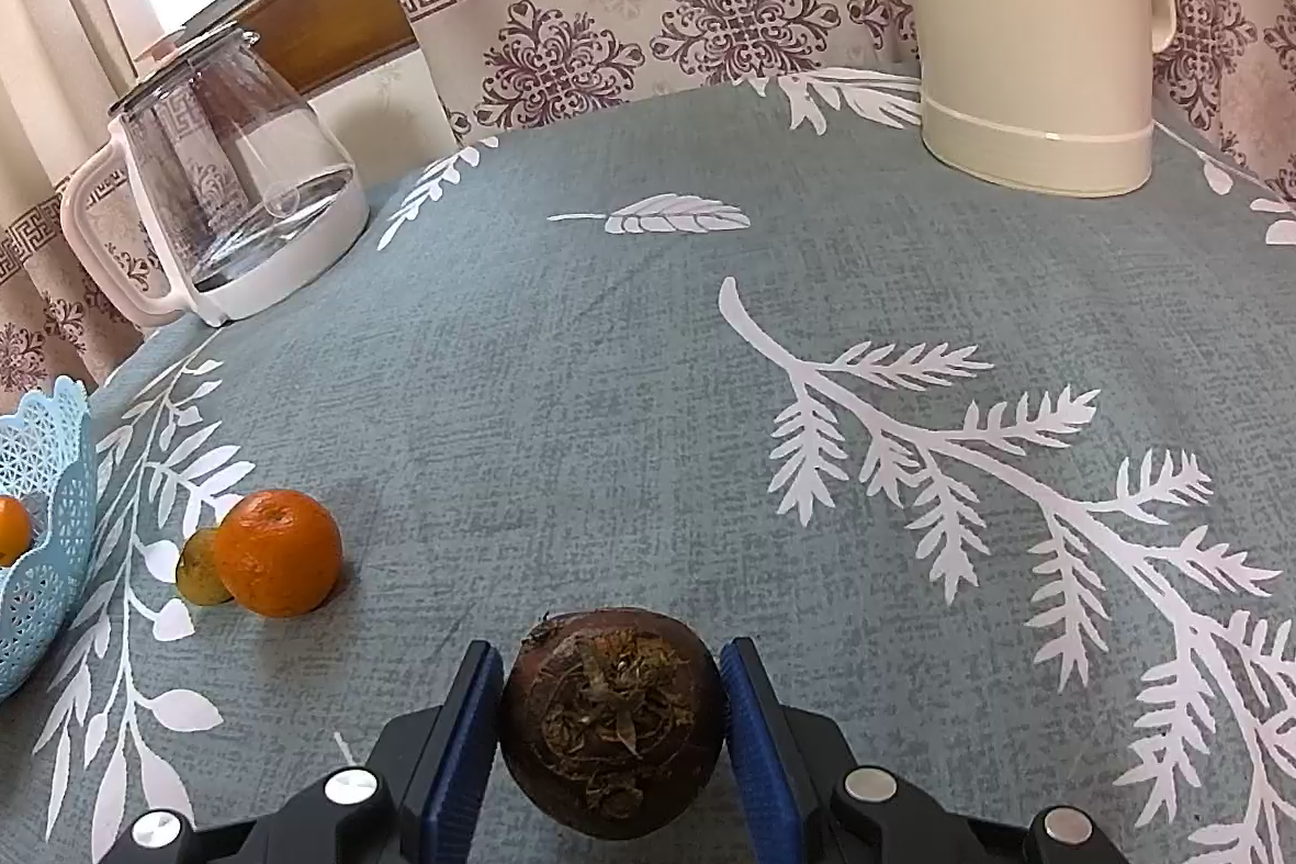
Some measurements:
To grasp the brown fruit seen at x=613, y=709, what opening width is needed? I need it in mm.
Around 37 mm, I'd say.
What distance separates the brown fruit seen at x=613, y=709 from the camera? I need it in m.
The brown fruit seen at x=613, y=709 sits about 0.103 m away.
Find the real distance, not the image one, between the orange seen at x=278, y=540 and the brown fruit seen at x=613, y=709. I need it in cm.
Approximately 12.1 cm.
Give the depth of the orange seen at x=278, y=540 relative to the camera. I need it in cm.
Looks like 17.5 cm.
